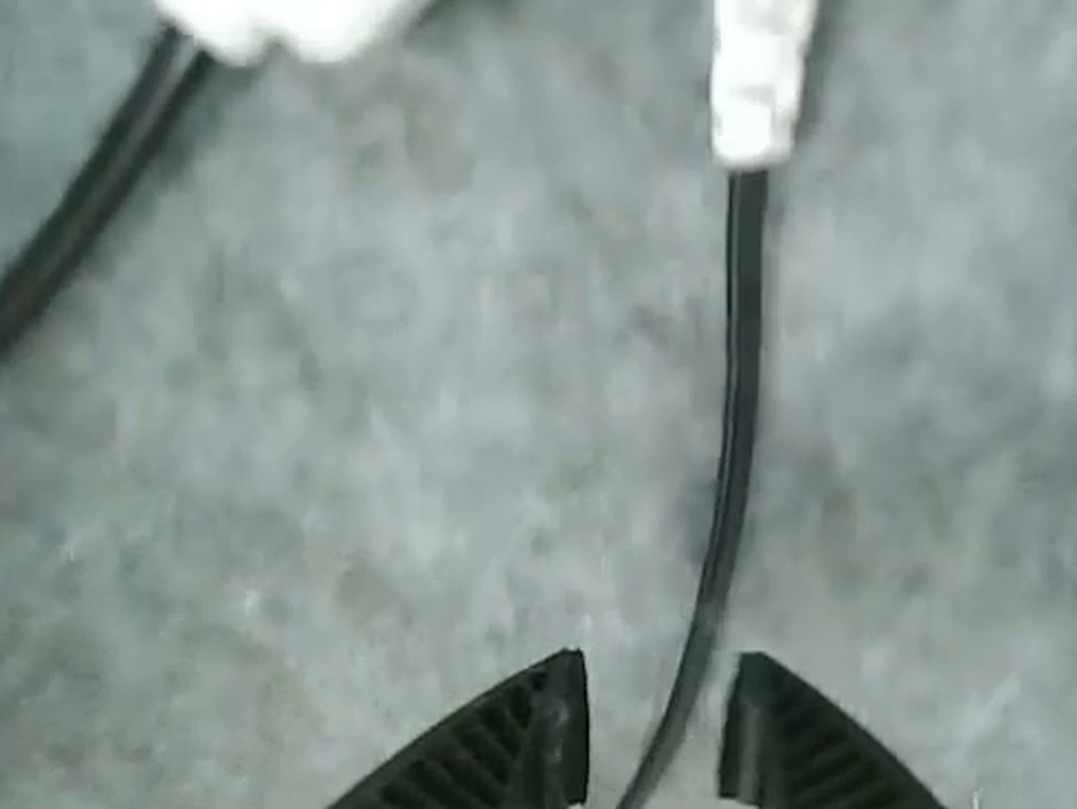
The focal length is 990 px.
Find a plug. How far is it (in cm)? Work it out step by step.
Pixel: (754, 91)
Edges: (710, 81), (802, 87)
Size in the image = √((802 − 710)² + (87 − 81)²) = 92 px
Actual size ≈ 1.0 cm
Distance from the camera = focal length × actual size / size in the image = 990 × 1.0 / 92 = 10.8 cm
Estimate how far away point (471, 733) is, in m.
0.112
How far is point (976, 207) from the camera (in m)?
0.118
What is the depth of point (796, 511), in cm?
14.1
